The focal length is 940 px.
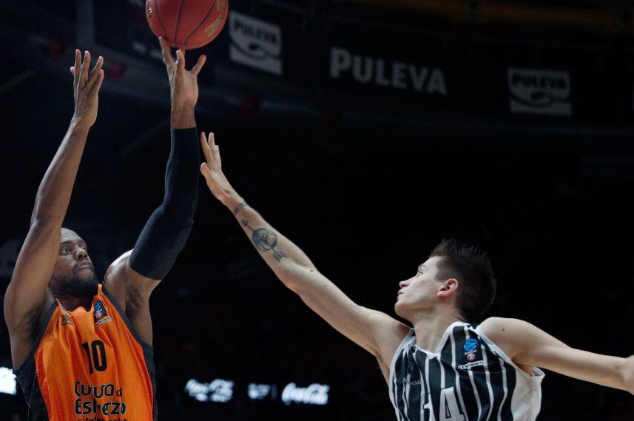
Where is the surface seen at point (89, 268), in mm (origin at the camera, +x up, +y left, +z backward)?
(-238, 926, -3833)

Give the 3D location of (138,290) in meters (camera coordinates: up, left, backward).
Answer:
(-0.32, 0.71, -3.76)

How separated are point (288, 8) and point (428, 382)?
11.5m

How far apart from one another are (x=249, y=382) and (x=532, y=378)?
49.8 ft

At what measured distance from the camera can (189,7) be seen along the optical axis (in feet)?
15.9

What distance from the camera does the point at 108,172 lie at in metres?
16.2

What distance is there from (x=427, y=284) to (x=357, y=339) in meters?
0.40

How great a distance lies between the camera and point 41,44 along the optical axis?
11121 millimetres

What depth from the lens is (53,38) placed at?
36.3ft

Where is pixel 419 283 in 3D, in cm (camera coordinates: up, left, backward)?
(-27, -38, -350)

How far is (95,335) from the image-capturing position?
11.9 ft

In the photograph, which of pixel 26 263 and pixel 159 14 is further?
pixel 159 14

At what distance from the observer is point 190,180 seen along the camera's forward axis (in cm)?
376

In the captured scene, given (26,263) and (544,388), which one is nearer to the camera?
(26,263)

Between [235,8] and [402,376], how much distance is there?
10.7 metres

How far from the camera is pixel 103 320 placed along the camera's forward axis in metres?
3.66

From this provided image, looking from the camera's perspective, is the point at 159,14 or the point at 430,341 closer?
the point at 430,341

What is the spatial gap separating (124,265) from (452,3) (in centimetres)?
1416

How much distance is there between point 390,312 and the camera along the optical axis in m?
19.8

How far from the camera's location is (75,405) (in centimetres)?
354

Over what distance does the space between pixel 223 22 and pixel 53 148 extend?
34.0 feet

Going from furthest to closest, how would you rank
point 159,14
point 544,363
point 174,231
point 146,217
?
point 146,217, point 159,14, point 174,231, point 544,363

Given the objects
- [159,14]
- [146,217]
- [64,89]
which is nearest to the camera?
[159,14]
